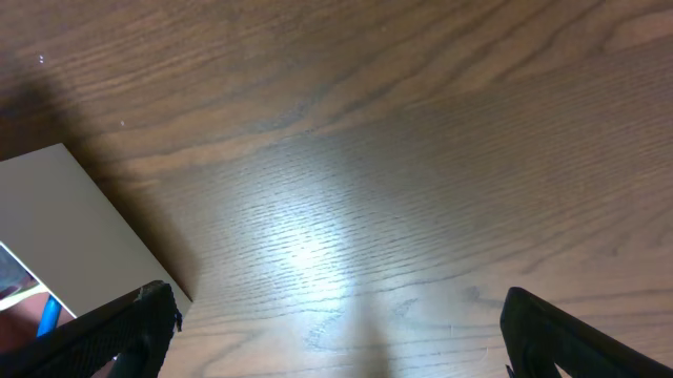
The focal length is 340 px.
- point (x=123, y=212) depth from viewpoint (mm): 309
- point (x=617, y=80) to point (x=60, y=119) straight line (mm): 436
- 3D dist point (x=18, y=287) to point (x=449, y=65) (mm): 438
